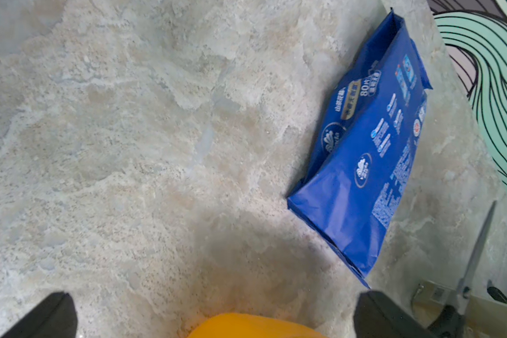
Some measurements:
### Project the fingertip-to-blue packet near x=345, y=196 vector onto the approach axis: how long is it (millimetres)? Format: JSON
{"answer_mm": 132}

### Give the horizontal offset in the image from the fingertips to the blue packet. Answer in millimetres. Format: JSON Use signs: + is right.
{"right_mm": 106}

